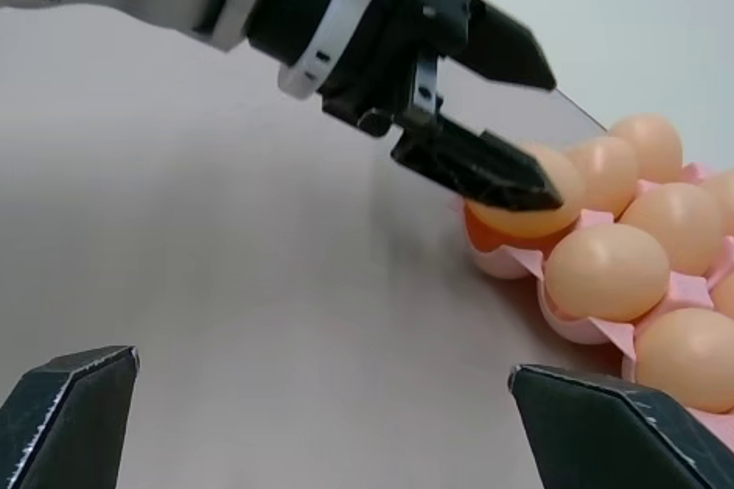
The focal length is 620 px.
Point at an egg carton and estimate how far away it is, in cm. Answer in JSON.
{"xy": [507, 257], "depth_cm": 27.0}
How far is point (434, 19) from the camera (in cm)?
21.2
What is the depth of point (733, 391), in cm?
21.7
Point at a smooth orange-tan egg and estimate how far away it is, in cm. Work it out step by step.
Pixel: (683, 218)
Edges: (646, 191), (717, 254)
Apparent span = √((717 - 646)² + (254 - 191)²) = 95 px
True span ≈ 3.9 cm
Distance from the camera = focal length × true span / apparent span = 620 × 3.9 / 95 = 25.5 cm
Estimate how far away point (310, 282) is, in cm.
28.0
